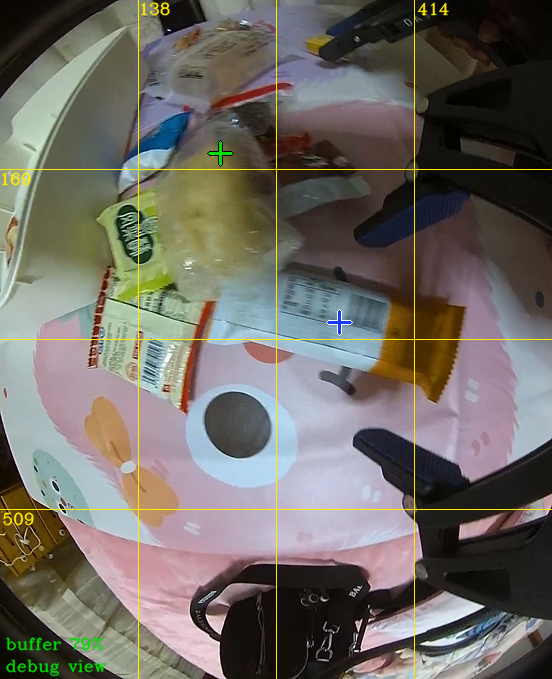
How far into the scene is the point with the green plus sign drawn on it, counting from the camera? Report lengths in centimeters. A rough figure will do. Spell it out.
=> Ten centimetres
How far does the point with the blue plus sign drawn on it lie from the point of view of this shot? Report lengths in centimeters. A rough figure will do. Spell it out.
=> Twelve centimetres
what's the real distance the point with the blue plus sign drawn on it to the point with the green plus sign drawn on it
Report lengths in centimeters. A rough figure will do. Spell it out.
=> Ten centimetres
